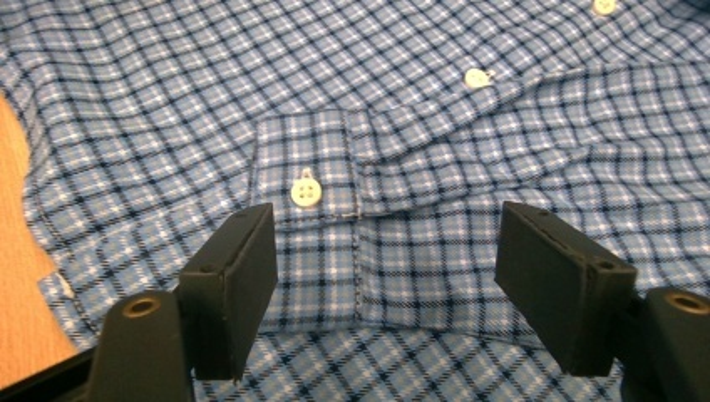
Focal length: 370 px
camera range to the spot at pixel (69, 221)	12.0 cm
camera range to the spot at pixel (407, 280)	11.7 cm
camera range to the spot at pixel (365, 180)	12.5 cm
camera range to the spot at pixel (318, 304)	11.0 cm
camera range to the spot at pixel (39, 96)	13.9 cm
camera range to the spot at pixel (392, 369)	10.9 cm
